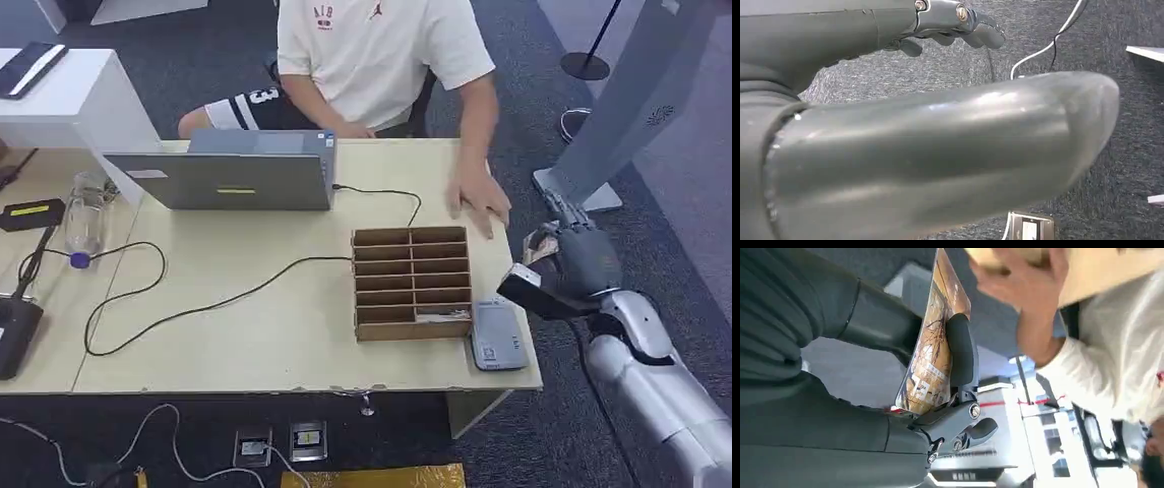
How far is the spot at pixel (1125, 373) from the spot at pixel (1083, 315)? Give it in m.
0.204 m
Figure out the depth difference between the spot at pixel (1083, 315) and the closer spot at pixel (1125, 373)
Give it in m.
0.094 m
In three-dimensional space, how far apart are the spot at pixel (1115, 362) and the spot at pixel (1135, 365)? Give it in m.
0.045 m
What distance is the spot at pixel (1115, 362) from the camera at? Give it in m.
0.571 m
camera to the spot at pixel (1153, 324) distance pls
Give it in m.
0.542 m
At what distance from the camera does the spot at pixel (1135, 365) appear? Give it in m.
0.560 m
